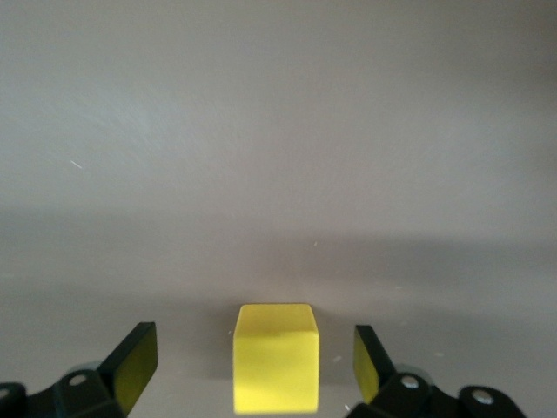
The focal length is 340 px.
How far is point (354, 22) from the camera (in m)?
0.225
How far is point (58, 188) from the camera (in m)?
0.237
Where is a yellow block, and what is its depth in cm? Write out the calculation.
Location: (276, 368)
Opposite edges: (232, 359), (318, 359)
Apparent size = 318 − 232 = 86 px
True size ≈ 5.1 cm
Depth = focal length × true size ÷ apparent size = 340 × 5.1 ÷ 86 = 20.2 cm
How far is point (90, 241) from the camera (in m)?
0.239
